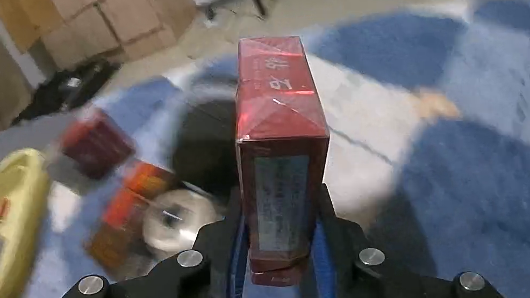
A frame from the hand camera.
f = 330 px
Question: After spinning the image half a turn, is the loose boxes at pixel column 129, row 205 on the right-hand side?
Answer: Yes

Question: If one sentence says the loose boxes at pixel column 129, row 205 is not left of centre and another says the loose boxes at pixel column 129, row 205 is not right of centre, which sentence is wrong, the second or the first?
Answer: The first

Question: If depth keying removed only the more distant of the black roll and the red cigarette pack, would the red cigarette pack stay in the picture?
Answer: Yes

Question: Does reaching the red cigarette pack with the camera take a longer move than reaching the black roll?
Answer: No

